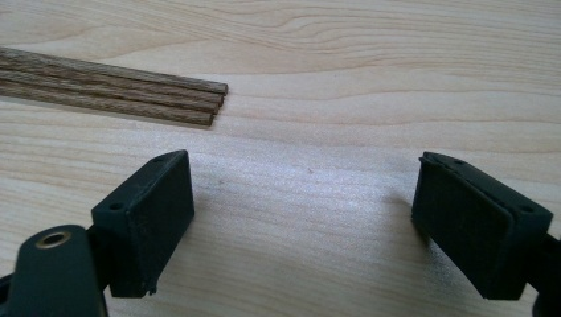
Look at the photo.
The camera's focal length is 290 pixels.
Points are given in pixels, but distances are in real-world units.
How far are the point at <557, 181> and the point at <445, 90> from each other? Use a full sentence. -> The point at <557, 181> and the point at <445, 90> sit about 0.053 metres from each other.
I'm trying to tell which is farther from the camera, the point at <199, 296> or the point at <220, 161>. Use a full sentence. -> Of the point at <199, 296> and the point at <220, 161>, the one farther from the camera is the point at <220, 161>.
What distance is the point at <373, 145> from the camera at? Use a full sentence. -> Along the camera's viewing axis, the point at <373, 145> is 0.113 metres out.
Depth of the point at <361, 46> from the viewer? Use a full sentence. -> From where the picture was taken, the point at <361, 46> is about 0.138 metres away.
